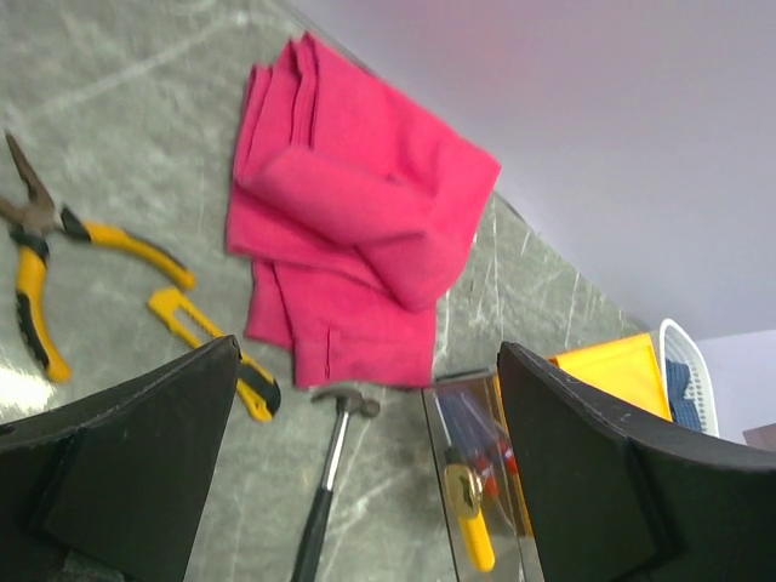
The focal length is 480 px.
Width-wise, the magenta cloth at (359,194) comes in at 24.4 cm.
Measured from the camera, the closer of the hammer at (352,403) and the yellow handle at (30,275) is the yellow handle.
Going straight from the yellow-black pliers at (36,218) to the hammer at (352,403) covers 26.8 cm.
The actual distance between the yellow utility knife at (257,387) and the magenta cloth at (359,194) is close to 17.5 cm.
